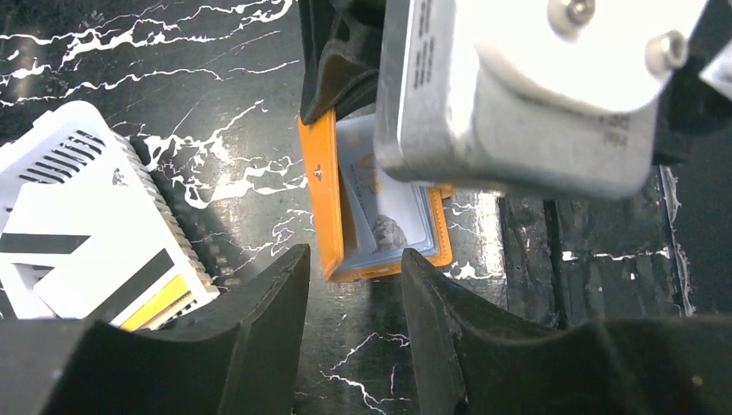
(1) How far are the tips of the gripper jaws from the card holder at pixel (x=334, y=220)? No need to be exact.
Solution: approximately 3 cm
